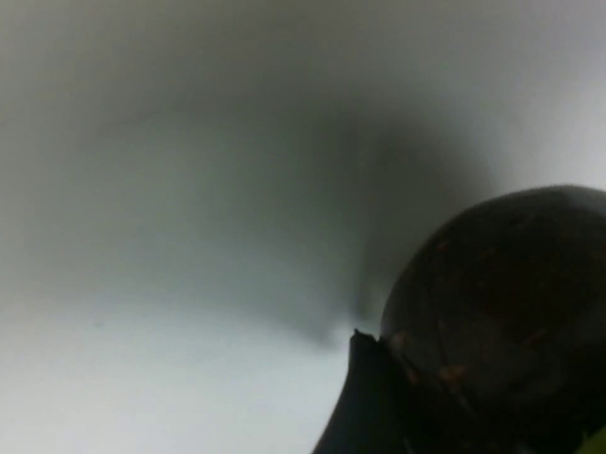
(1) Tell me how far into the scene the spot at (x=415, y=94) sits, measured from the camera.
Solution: approximately 122 millimetres
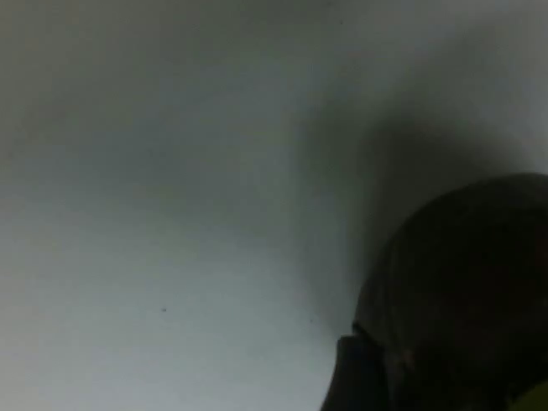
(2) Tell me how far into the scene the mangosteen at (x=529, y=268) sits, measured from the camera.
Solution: approximately 115 millimetres
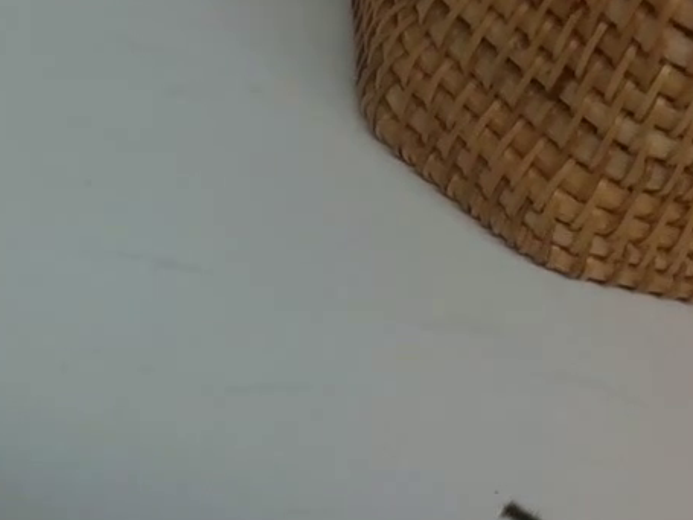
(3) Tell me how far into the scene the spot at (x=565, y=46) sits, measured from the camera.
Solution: approximately 293 millimetres
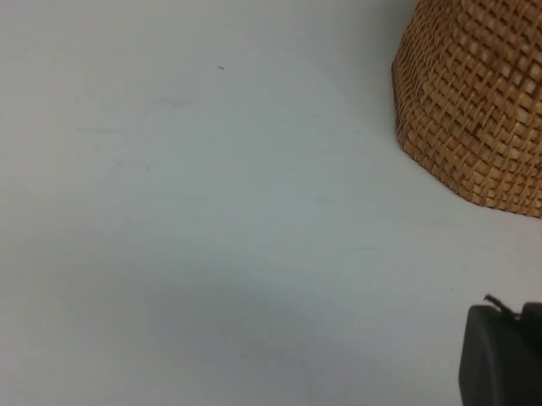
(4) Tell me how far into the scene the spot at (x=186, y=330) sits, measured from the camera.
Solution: approximately 212 millimetres
